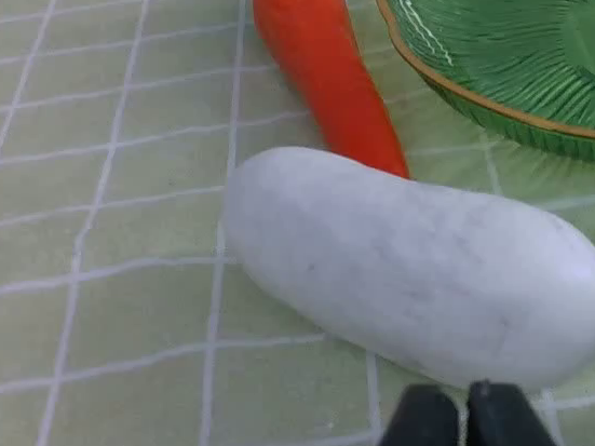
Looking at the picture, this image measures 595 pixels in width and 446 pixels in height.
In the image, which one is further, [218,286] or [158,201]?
[158,201]

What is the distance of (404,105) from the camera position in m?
0.37

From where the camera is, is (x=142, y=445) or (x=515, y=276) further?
(x=142, y=445)

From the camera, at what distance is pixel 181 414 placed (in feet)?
0.93

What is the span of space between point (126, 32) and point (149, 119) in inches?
2.95

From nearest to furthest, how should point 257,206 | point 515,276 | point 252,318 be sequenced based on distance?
1. point 515,276
2. point 257,206
3. point 252,318

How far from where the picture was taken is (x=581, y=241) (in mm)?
241

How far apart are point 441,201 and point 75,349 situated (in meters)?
0.13

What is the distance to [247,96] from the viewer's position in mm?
400

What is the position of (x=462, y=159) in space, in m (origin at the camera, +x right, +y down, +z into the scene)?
(0.058, -0.023, 0.343)

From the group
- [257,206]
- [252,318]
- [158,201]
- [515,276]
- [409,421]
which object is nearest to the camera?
[409,421]

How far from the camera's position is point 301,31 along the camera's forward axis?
0.36 m

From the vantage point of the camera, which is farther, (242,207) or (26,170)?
(26,170)

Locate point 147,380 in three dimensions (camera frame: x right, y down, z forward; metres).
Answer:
(-0.043, 0.046, 0.296)

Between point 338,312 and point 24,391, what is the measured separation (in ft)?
0.34

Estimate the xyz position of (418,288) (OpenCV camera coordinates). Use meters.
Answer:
(0.029, 0.016, 0.237)

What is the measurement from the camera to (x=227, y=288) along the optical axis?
0.32 metres

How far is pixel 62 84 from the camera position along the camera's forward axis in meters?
0.43

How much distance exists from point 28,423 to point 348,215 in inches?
4.50

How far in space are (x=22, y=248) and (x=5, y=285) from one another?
1.8 centimetres

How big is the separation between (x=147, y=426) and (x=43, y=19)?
0.26 metres

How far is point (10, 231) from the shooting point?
36.4cm

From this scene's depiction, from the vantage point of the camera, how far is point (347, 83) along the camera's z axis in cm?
34.3
